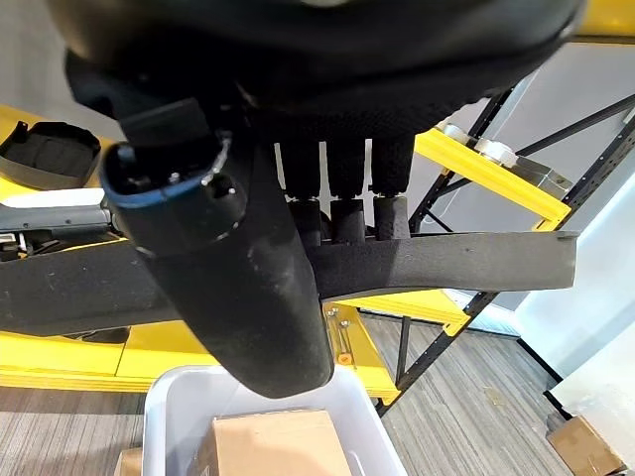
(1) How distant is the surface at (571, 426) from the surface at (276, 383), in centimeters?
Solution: around 206cm
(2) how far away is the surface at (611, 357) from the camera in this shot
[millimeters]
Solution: around 1523mm
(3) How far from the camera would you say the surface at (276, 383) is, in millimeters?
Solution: around 93mm
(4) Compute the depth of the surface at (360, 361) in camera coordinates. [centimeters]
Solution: around 100cm
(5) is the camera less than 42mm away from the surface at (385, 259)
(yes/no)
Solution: no
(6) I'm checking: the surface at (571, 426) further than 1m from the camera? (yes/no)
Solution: yes
